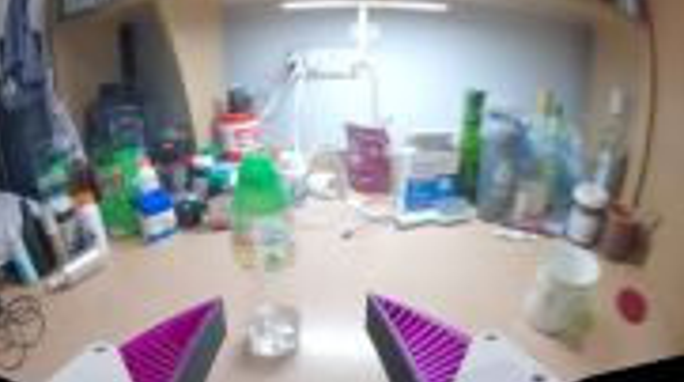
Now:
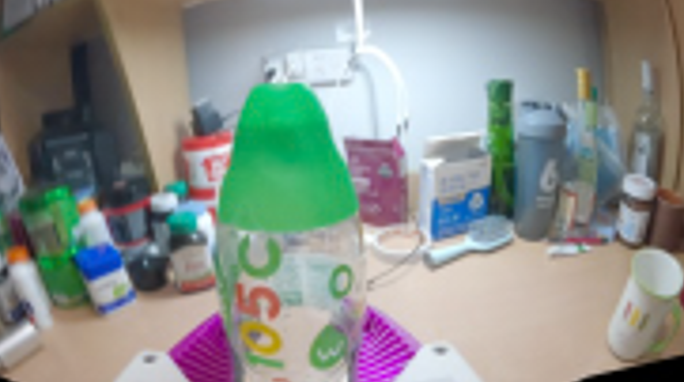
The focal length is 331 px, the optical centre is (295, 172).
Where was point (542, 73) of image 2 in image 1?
[527, 83]
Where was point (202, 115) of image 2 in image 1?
[236, 96]
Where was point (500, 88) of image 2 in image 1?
[475, 97]
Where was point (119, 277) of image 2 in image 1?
[168, 215]
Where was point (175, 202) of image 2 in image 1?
[211, 162]
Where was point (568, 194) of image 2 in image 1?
[521, 190]
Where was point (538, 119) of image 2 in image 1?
[498, 127]
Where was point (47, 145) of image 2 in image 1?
[105, 112]
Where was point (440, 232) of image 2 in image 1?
[412, 203]
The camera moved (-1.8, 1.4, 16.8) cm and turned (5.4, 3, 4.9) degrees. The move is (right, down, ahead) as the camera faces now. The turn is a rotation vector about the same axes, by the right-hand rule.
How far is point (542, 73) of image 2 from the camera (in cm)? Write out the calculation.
In image 1: (527, 83)
Lens distortion: too large to triangulate
Estimated depth: about 60.6 cm
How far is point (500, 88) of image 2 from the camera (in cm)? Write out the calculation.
In image 1: (475, 97)
Lens distortion: too large to triangulate
Estimated depth: about 46.2 cm
